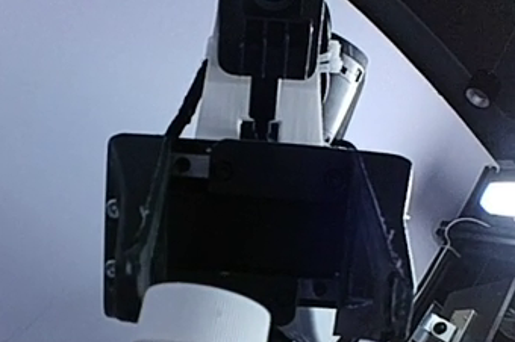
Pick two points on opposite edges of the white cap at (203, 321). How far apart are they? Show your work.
True size ≈ 2.5 cm
Edge pixels: (141, 312), (266, 331)
Size in the image = √((266 - 141)² + (331 - 312)²) = 126 px
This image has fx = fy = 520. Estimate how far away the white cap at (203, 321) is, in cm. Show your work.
Distance = focal length · true size / size in the image = 520 · 2.5 / 126 = 10.3 cm
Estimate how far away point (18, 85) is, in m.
0.73
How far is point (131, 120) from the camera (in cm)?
76.5
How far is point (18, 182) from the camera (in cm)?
74.2
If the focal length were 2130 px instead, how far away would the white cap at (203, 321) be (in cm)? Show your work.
Distance = focal length · true size / size in the image = 2130 · 2.5 / 126 = 42.3 cm
